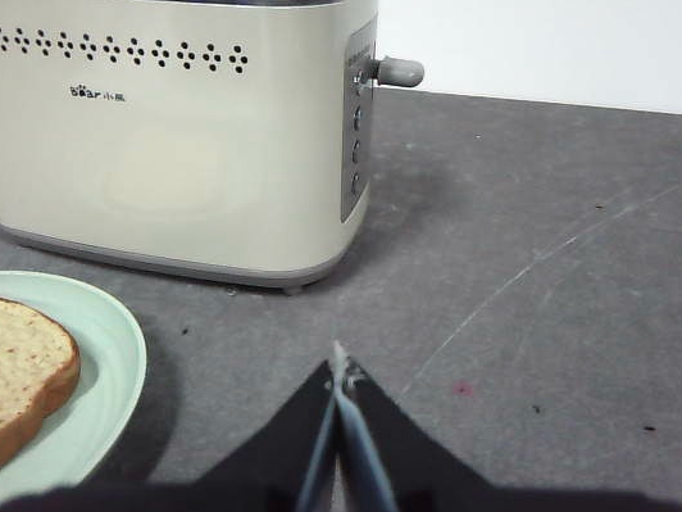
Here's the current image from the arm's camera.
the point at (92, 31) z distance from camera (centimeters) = 28
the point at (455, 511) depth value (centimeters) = 6
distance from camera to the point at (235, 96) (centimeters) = 29
